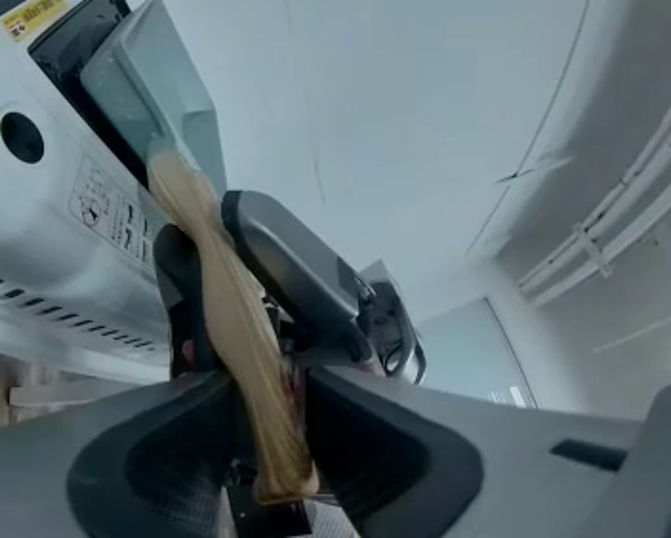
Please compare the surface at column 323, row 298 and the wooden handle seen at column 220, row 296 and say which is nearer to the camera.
wooden handle seen at column 220, row 296
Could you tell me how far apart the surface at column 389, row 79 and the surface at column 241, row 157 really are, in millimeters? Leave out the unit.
473
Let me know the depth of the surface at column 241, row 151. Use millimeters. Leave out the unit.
730
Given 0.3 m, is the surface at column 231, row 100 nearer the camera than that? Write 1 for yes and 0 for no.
0
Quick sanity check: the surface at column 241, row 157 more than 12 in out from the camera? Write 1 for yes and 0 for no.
1
